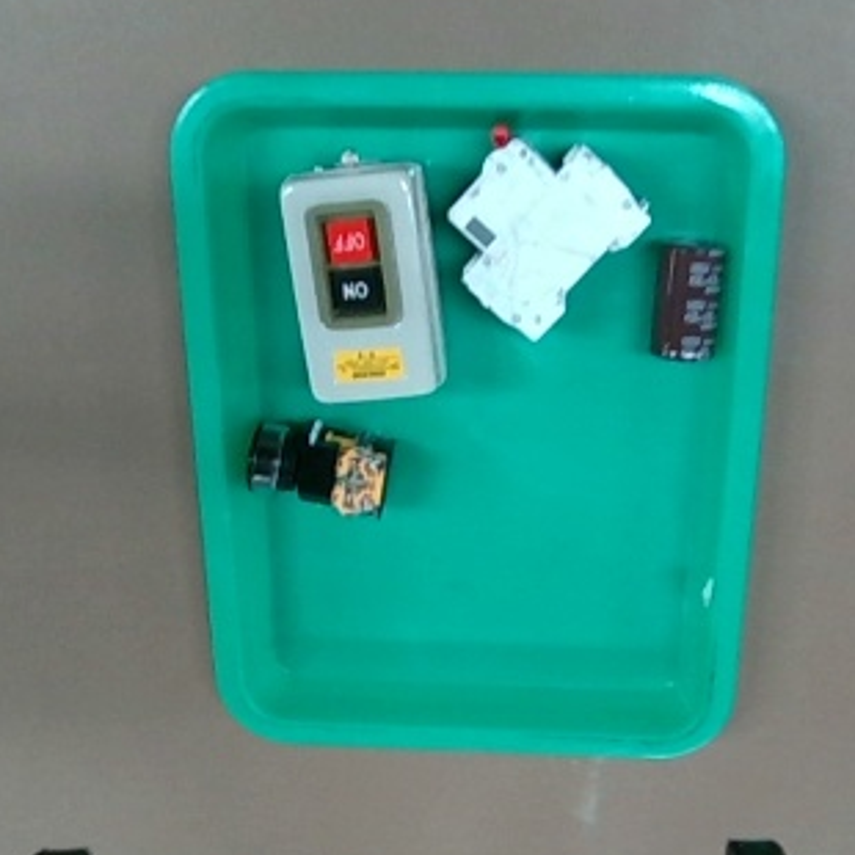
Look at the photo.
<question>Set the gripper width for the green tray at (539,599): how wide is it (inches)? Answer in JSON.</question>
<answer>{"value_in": 10.4}</answer>
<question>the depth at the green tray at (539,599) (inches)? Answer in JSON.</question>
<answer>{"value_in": 21.7}</answer>
